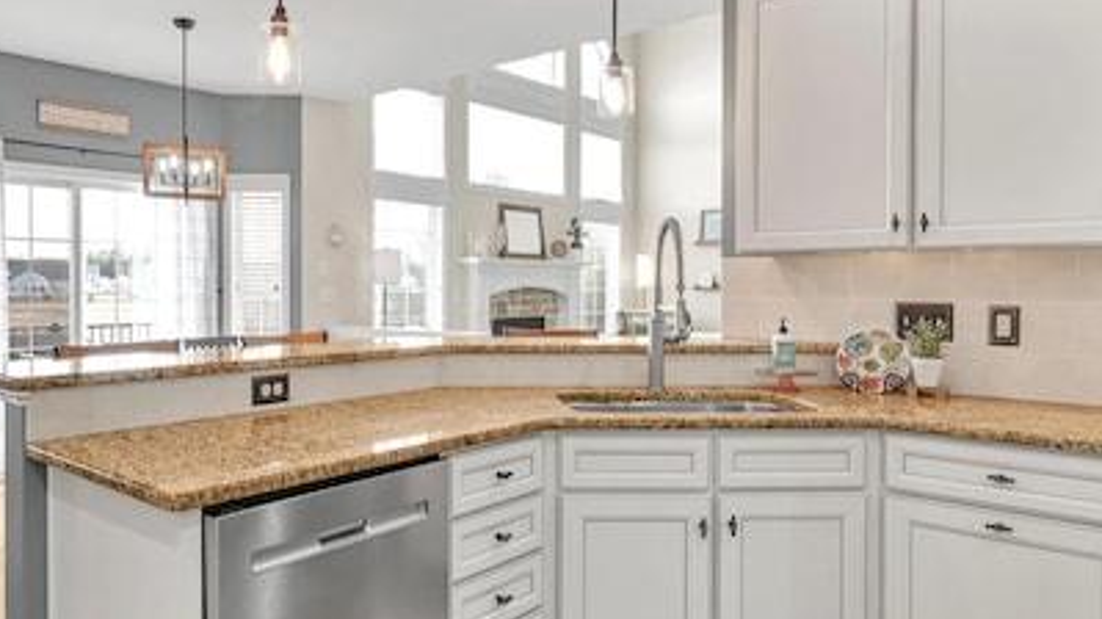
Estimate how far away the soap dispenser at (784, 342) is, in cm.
279.1
